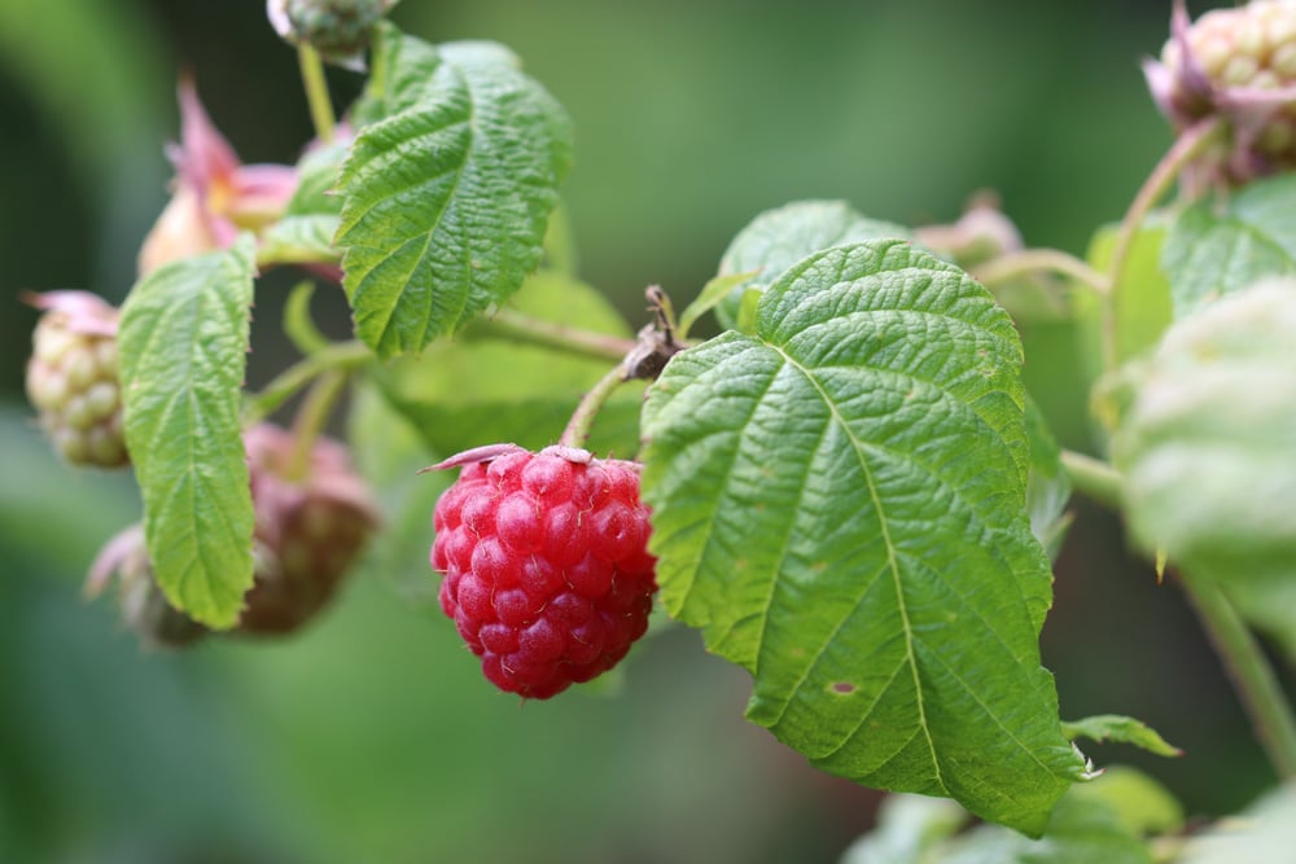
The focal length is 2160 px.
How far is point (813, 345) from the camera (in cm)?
16.8
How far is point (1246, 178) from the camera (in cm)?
21.4
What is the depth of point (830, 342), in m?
0.17
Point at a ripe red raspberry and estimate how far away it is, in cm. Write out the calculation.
Pixel: (543, 564)
Edge pixels: (520, 447), (564, 688)
Apparent span = √((564 - 520)² + (688 - 447)²) = 245 px
Actual span ≈ 2.0 cm
Depth = focal length × actual span / apparent span = 2160 × 2.0 / 245 = 17.6 cm
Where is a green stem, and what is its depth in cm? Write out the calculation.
Pixel: (1139, 213)
Edge pixels: (1106, 365), (1202, 119)
Apparent span = √((1202 - 1106)² + (365 - 119)²) = 264 px
Actual span ≈ 2.6 cm
Depth = focal length × actual span / apparent span = 2160 × 2.6 / 264 = 21.3 cm
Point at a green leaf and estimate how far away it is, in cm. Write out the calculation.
Pixel: (866, 526)
Edge pixels: (788, 272), (975, 811)
Apparent span = √((975 - 788)² + (811 - 272)²) = 571 px
Actual span ≈ 4.2 cm
Depth = focal length × actual span / apparent span = 2160 × 4.2 / 571 = 15.9 cm
